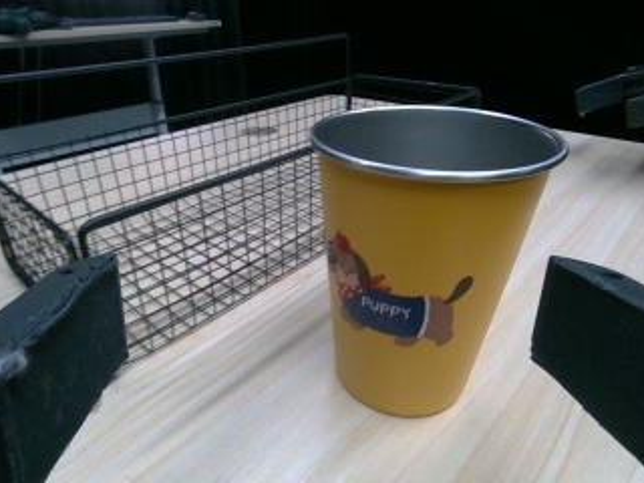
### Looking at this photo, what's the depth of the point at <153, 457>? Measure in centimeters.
16.6cm

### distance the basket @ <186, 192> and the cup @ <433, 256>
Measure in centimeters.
11.7cm

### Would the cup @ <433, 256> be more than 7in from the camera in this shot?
no

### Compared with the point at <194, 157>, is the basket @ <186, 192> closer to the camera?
yes

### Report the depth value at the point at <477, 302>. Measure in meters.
0.154m

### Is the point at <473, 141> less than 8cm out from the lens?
no

